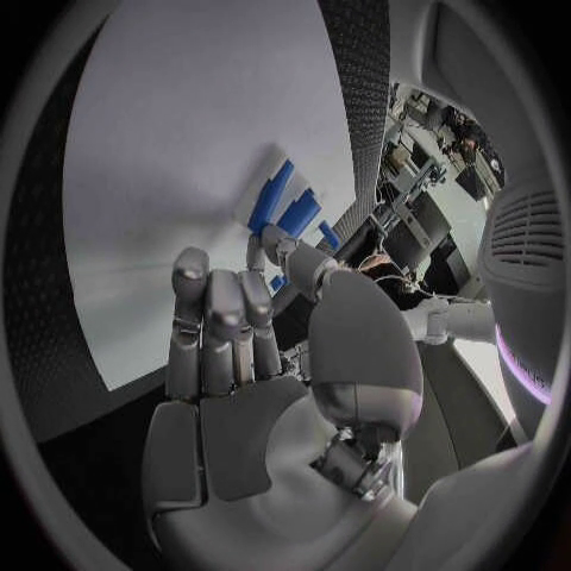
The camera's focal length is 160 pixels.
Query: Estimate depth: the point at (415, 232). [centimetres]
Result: 85.8 centimetres, roughly.
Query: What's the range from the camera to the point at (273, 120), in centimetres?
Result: Depth: 8.1 centimetres.
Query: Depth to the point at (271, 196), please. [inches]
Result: It's 4.4 inches away.
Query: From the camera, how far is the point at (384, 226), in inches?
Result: That's 42.0 inches.
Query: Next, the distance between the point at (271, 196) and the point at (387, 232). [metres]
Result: About 1.261 metres apart.
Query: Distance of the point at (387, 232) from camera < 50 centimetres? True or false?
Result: false
